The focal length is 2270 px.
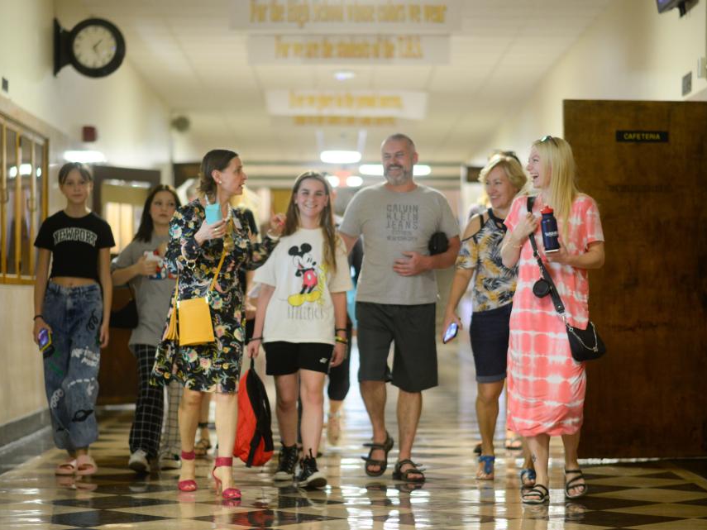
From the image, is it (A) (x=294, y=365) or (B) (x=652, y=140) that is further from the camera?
(B) (x=652, y=140)

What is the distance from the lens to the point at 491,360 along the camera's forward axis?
1058cm

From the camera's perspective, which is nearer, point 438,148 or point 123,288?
point 123,288

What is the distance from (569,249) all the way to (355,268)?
191 inches

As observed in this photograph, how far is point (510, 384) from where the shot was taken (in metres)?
9.19

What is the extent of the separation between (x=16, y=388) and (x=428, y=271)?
14.3ft

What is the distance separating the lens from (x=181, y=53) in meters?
22.3

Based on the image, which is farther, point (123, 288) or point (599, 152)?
point (123, 288)

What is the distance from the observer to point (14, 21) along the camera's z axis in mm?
14602

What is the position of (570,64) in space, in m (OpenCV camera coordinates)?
(2.10, -1.94, 21.95)

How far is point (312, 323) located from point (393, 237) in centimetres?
105

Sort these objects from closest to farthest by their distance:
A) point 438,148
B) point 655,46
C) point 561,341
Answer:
point 561,341 < point 655,46 < point 438,148

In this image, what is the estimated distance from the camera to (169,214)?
1180cm

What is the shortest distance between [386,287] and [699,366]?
7.08 ft

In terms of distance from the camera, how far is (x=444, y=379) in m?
25.4

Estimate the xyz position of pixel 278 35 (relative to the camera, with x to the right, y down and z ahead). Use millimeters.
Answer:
(-595, -1819, 17922)

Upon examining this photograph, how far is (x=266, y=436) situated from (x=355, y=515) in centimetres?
158

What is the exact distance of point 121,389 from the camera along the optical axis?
16.9 meters

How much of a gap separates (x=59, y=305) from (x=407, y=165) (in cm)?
181

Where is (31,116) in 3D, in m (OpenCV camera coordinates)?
(-2.18, -1.01, 15.35)

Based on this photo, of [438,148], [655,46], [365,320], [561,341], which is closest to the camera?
[561,341]

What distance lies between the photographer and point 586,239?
9101mm

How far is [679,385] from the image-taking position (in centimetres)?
1208
